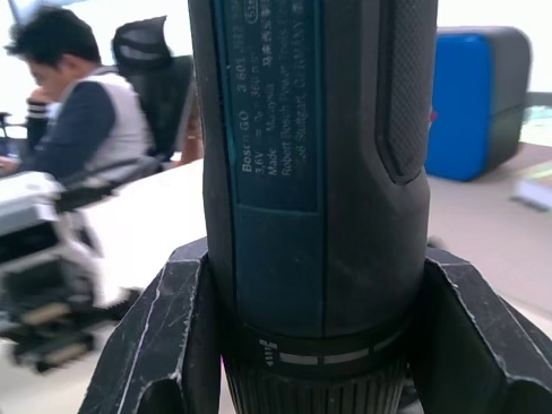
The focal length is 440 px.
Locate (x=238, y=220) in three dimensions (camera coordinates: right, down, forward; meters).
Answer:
(-0.006, 0.002, 0.065)

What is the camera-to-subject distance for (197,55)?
6.2cm

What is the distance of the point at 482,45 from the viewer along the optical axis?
480 millimetres

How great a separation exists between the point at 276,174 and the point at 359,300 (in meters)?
0.023

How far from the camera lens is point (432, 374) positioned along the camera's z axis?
75mm

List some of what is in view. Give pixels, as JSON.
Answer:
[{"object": "person", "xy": [75, 113]}]

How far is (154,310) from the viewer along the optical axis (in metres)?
0.066

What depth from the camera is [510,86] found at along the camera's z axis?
0.509 metres

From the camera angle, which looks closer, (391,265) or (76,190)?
(391,265)

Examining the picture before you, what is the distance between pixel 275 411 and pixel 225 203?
0.040 m

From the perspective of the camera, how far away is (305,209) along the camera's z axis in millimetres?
61

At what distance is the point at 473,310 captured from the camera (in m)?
0.064

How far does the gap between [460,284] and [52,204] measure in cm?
19.8

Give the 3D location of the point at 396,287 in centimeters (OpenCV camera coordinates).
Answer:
(1.9, 1.3, 6.9)

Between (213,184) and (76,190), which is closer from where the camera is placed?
(213,184)

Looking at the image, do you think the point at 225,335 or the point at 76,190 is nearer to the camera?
the point at 225,335

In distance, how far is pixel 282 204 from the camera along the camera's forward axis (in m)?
0.062

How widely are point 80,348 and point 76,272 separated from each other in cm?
4.7
